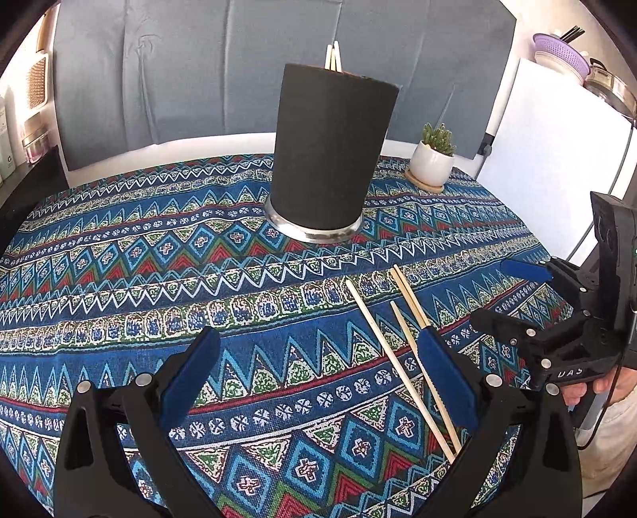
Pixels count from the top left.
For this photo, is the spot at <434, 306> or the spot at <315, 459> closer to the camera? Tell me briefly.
The spot at <315, 459>, by the look of it.
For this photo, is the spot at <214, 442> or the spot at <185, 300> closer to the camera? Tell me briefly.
The spot at <214, 442>, by the look of it.
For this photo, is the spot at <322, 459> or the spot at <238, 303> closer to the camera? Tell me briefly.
The spot at <322, 459>, by the look of it.
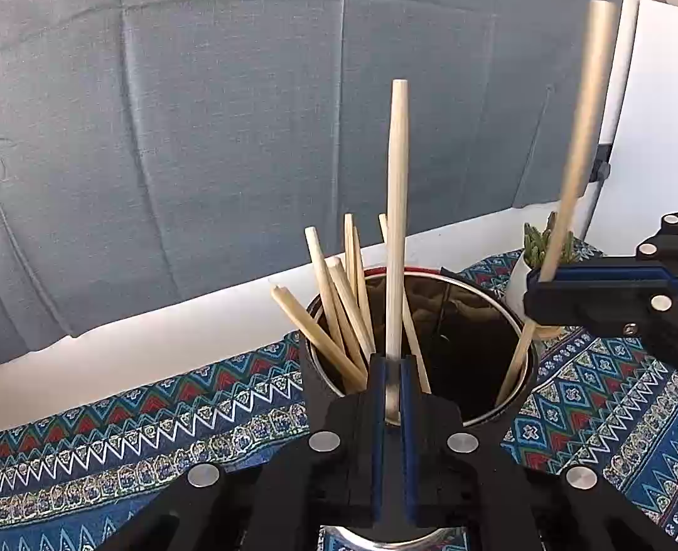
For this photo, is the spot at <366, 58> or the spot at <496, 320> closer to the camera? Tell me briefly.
The spot at <496, 320>, by the look of it.
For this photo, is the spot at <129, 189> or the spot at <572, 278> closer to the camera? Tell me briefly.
The spot at <572, 278>, by the look of it.
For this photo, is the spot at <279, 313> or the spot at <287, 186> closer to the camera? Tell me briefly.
The spot at <287, 186>, by the look of it.
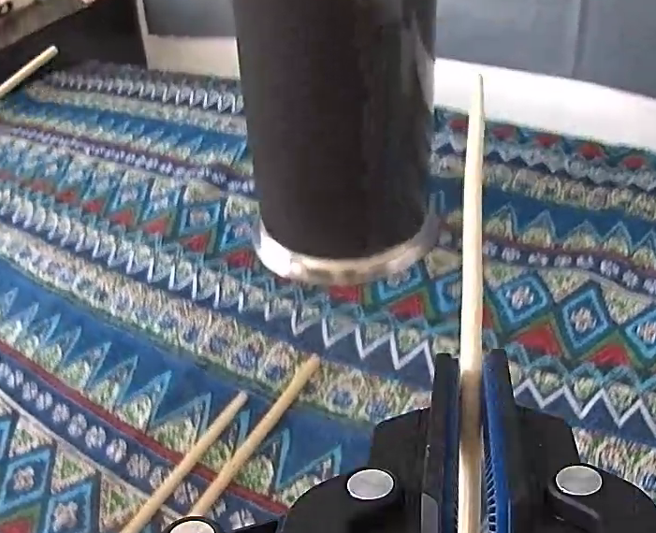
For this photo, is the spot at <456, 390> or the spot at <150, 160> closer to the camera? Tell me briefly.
The spot at <456, 390>, by the look of it.
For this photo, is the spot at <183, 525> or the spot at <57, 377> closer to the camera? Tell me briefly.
The spot at <183, 525>, by the look of it.
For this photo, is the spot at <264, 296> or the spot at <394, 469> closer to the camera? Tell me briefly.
The spot at <394, 469>, by the look of it.
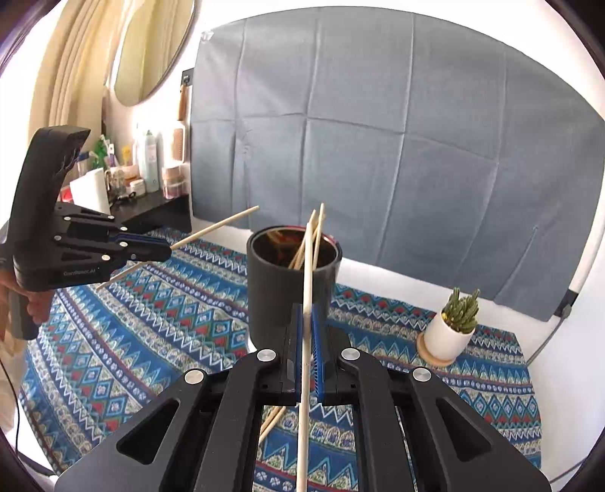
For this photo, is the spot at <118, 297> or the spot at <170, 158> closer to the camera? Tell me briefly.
The spot at <118, 297>, by the look of it.
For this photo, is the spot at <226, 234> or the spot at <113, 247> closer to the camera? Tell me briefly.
The spot at <113, 247>, by the look of it.
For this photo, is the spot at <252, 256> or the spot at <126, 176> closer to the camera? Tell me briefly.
The spot at <252, 256>, by the look of it.
